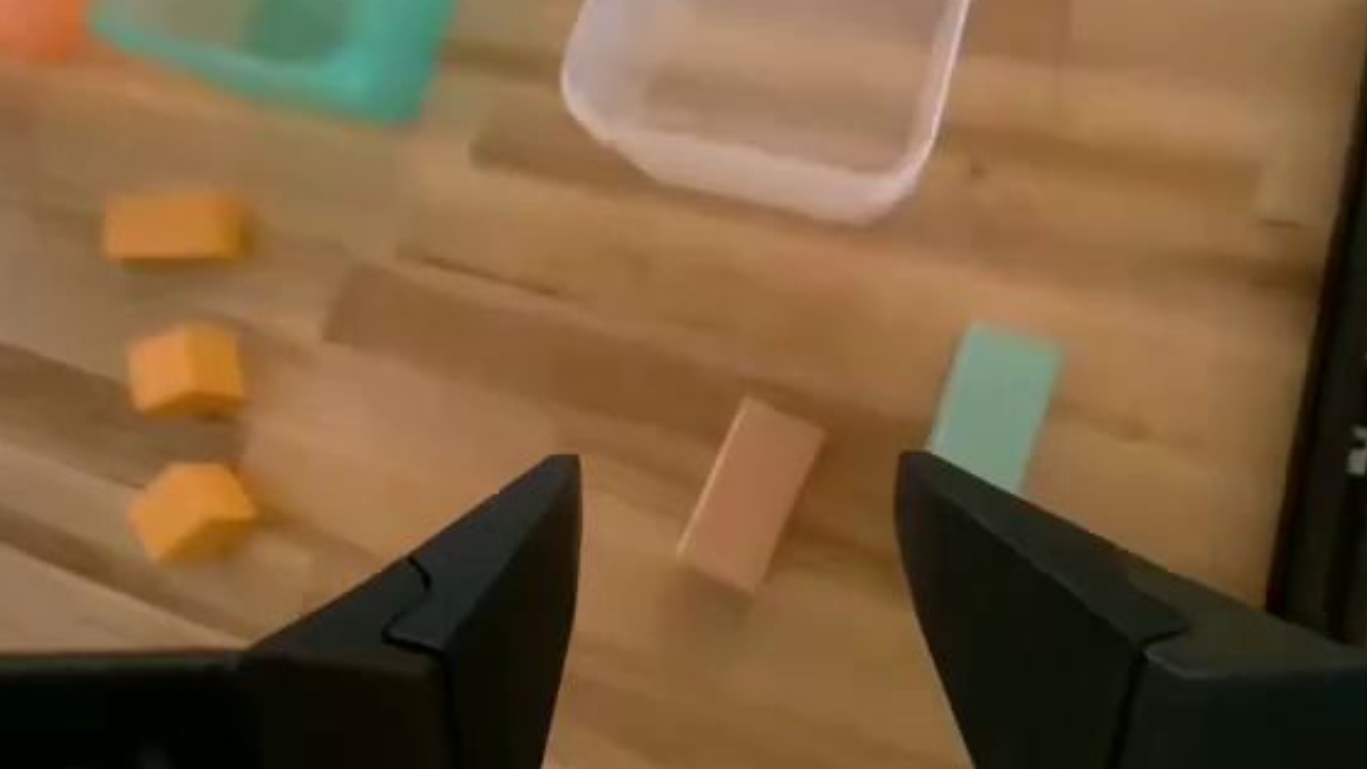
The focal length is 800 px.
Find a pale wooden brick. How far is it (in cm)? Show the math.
Position in the image: (748, 495)
Edges: (715, 575), (785, 413)
Apparent size = √((785 − 715)² + (575 − 413)²) = 176 px
True size ≈ 6.2 cm
Distance from the camera = focal length × true size / apparent size = 800 × 6.2 / 176 = 28.2 cm
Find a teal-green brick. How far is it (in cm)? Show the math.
Position in the image: (994, 404)
Edges: (941, 391), (1042, 421)
Apparent size = √((1042 − 941)² + (421 − 391)²) = 105 px
True size ≈ 3.3 cm
Distance from the camera = focal length × true size / apparent size = 800 × 3.3 / 105 = 25.1 cm
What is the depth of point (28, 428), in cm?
37.7
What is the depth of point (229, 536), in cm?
33.8
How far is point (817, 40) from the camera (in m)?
0.329
